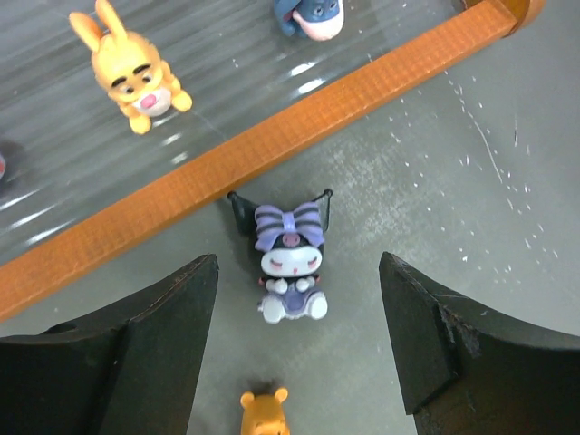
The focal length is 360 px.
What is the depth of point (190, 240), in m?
0.18
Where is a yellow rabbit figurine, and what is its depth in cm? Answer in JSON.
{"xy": [132, 78], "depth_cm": 12.6}
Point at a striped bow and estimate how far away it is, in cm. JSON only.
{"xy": [289, 223], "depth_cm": 15.8}
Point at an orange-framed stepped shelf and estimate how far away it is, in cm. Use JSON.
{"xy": [272, 155], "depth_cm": 16.3}
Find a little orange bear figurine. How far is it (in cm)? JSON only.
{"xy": [262, 412], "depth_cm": 17.0}
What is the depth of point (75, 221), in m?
0.17
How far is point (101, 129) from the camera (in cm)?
17.5
